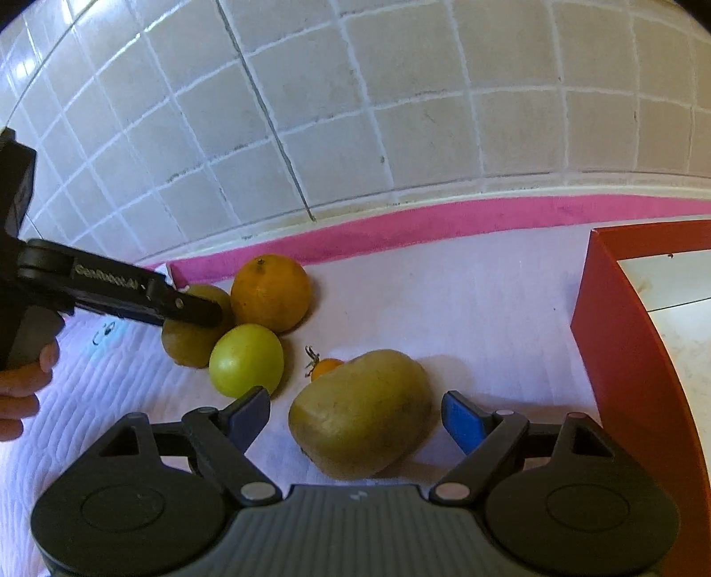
**Can you see whether the spot at [276, 456] or the spot at [361, 405] is farther from the camera?**
I'd go with the spot at [276, 456].

**Can you see whether the spot at [499, 425] or the spot at [137, 113] is farther from the camera?**
I'd go with the spot at [137, 113].

**Let me check the distance from the spot at [292, 384] to the spot at [499, 425]. Round it.**
Approximately 6 in.

**Give an estimate of the distance between the spot at [285, 336] and the spot at [276, 456]. Round it.**
Close to 3 in.

